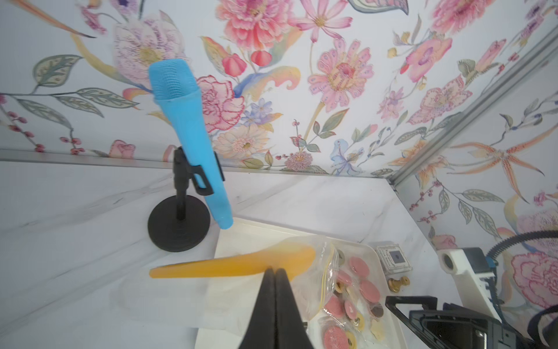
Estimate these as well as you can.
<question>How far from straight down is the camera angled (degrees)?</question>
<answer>47</answer>
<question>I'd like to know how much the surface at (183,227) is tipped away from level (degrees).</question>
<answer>6</answer>
